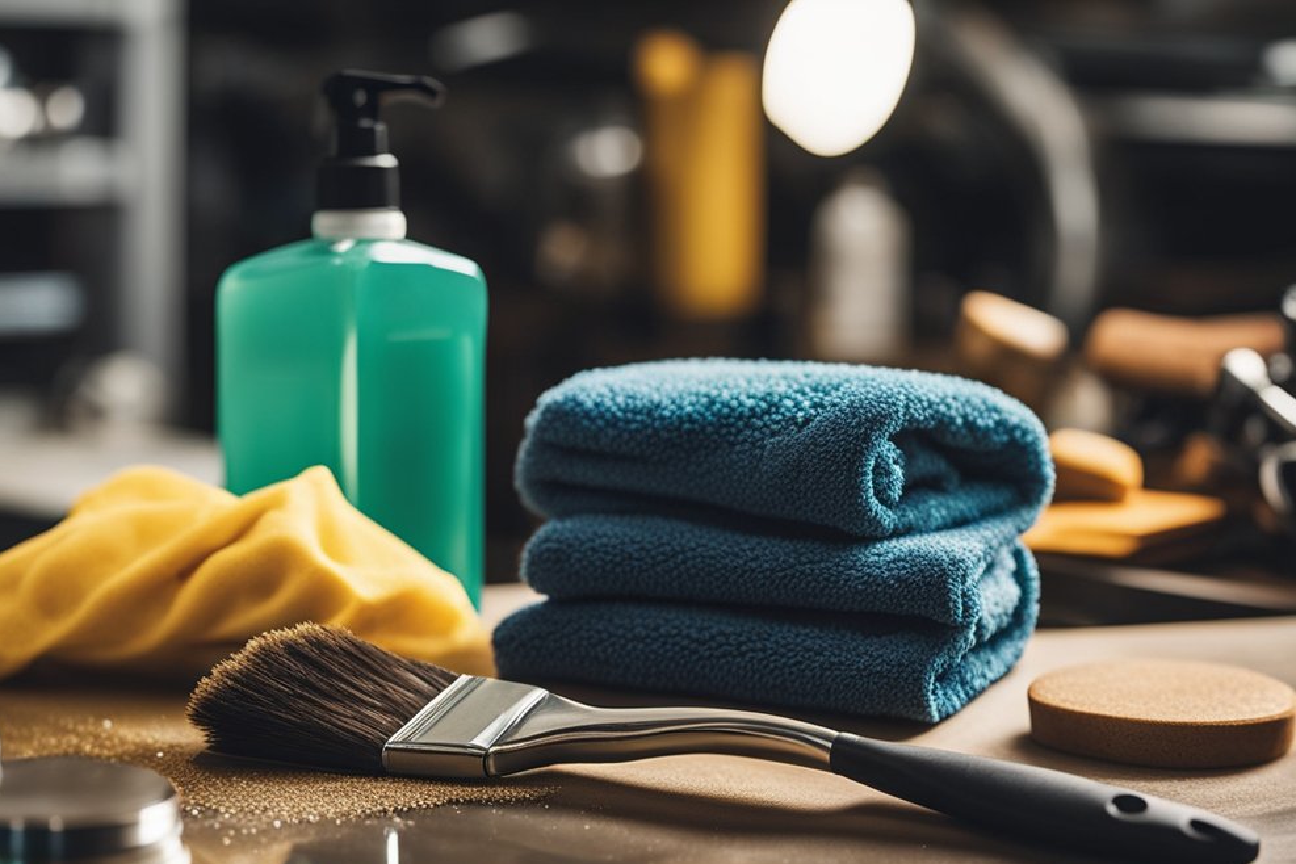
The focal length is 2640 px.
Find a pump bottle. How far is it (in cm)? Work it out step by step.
Location: (360, 348)
Edge pixels: (327, 80), (475, 598)
Apparent size = sqrt((475 - 327)^2 + (598 - 80)^2) = 539 px
Actual size ≈ 15.5 cm
Distance from the camera = focal length * actual size / apparent size = 2640 * 15.5 / 539 = 75.9 cm
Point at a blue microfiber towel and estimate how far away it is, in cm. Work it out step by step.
Location: (767, 654)
Edge pixels: (494, 644), (1016, 658)
Apparent size = sqrt((1016 - 494)^2 + (658 - 644)^2) = 522 px
Actual size ≈ 13.8 cm
Distance from the camera = focal length * actual size / apparent size = 2640 * 13.8 / 522 = 69.8 cm
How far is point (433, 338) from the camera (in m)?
0.762
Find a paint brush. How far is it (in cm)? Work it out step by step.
Location: (548, 728)
Edge pixels: (196, 687), (1258, 839)
Apparent size = sqrt((1258 - 196)^2 + (839 - 687)^2) = 1073 px
Actual size ≈ 25.8 cm
Distance from the camera = focal length * actual size / apparent size = 2640 * 25.8 / 1073 = 63.5 cm
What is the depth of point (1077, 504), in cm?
90.3
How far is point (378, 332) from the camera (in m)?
0.753
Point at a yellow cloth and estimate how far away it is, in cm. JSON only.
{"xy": [197, 582], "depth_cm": 71.4}
